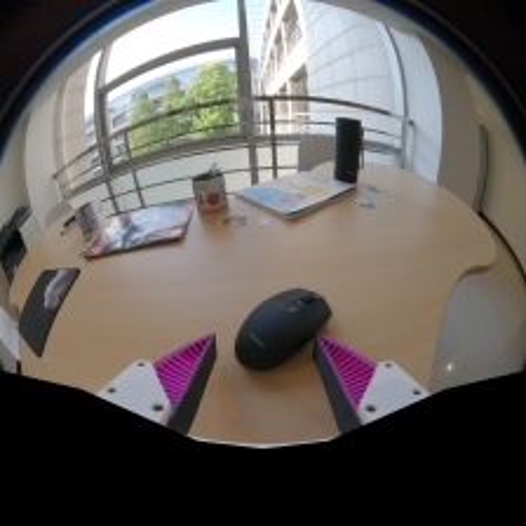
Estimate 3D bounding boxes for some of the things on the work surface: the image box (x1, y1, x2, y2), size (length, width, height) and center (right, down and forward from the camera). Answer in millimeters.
1. black computer mouse: [235, 289, 331, 371]; [101, 56, 41]; [20, 66, 193] mm

